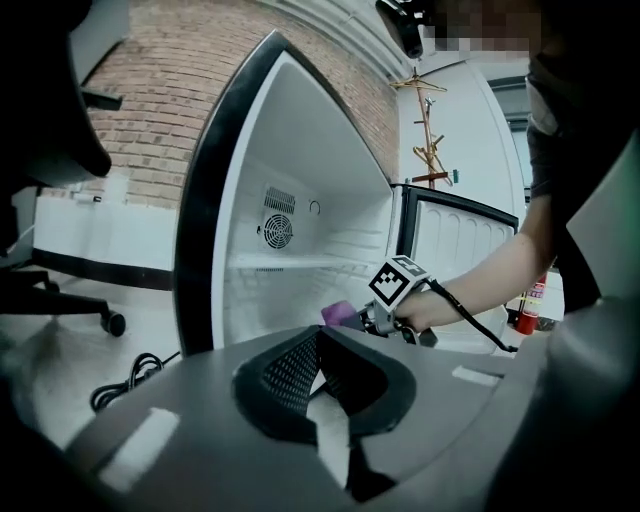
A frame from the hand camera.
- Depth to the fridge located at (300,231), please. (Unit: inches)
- 16.1 in.
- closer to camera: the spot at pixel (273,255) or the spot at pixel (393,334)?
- The spot at pixel (393,334).
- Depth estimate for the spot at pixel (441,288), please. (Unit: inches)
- 7.2 in.
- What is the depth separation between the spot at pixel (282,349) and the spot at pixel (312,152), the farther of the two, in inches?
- 6.7 in.
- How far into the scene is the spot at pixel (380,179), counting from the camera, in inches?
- 11.8 in.
